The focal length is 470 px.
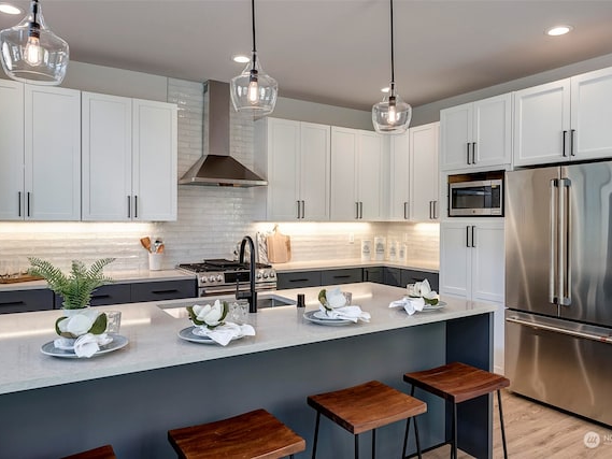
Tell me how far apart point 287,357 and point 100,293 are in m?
2.05

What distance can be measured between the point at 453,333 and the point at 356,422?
1.17 metres

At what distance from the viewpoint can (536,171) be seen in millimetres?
3412

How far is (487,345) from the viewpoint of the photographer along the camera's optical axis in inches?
99.5

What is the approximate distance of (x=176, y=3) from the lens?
2937 millimetres

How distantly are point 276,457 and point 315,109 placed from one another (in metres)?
4.42

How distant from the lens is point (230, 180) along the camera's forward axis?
432cm

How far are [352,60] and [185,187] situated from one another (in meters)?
1.99

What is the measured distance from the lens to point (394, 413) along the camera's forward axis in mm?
1878

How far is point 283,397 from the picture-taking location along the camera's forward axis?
2182mm

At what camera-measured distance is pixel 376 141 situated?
5.43 m

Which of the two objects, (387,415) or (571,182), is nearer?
(387,415)

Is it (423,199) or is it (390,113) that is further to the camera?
(423,199)

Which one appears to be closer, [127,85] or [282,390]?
[282,390]

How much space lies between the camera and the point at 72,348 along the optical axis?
61.1 inches

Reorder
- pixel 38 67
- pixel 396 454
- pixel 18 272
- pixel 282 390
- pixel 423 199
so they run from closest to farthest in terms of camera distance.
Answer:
pixel 38 67, pixel 282 390, pixel 396 454, pixel 18 272, pixel 423 199

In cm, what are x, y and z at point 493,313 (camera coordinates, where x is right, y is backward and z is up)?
(104, -256, -47)

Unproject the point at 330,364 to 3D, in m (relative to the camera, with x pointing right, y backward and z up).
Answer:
(0.12, -2.33, -0.68)

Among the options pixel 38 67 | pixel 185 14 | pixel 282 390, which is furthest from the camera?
pixel 185 14

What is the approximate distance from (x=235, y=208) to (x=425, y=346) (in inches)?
110

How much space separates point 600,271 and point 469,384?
4.97 feet

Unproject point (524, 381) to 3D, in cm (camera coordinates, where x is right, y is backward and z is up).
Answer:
(167, -352, -116)

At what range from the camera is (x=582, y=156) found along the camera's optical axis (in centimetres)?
318
